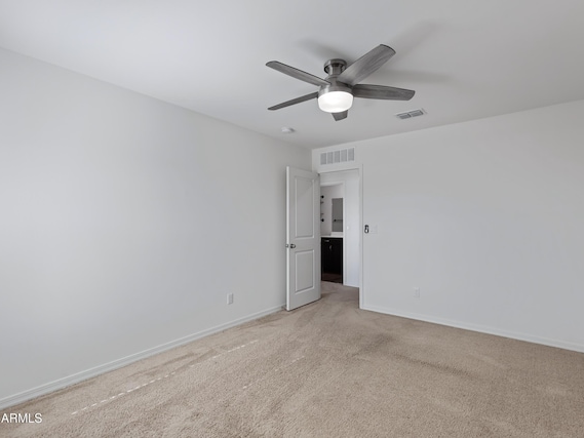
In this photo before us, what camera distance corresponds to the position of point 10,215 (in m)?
2.23

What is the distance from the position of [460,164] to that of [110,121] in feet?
12.2

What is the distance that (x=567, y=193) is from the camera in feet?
10.1

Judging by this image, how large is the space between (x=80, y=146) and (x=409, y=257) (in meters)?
3.76

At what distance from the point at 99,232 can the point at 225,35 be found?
188 centimetres

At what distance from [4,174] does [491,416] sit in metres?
3.64

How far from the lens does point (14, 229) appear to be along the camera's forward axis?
225cm

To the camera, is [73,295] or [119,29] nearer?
[119,29]

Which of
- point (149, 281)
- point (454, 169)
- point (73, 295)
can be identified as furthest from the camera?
point (454, 169)

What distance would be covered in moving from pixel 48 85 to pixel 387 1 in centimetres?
247

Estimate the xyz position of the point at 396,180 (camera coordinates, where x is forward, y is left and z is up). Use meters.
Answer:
(4.22, -1.42, 0.53)

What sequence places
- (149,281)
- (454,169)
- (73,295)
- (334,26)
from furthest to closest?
(454,169), (149,281), (73,295), (334,26)

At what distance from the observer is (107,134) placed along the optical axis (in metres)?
2.73

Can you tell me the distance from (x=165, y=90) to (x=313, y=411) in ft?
9.46

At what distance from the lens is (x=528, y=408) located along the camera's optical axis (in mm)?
2095

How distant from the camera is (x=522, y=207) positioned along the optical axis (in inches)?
130

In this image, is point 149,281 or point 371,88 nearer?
point 371,88

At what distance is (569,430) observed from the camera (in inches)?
74.1

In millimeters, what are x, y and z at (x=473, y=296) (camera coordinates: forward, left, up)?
(3597, -2109, -904)

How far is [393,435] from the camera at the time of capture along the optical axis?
184cm

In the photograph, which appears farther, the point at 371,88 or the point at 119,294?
the point at 119,294

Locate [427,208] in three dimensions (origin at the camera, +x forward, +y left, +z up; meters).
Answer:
(3.95, -1.72, 0.13)

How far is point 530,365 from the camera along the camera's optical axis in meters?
2.71
